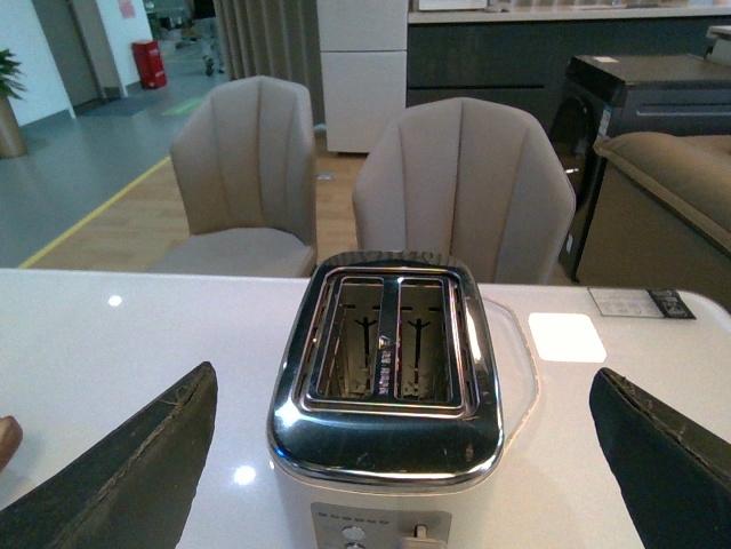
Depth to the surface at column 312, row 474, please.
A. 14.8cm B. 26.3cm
B.
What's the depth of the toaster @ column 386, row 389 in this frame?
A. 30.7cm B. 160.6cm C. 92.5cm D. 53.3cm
A.
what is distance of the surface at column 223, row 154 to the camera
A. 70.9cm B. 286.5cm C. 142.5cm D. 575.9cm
C.
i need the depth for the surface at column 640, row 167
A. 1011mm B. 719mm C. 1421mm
C.
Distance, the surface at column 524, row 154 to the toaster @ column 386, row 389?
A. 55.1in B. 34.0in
B.
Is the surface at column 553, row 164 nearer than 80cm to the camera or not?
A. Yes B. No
B.
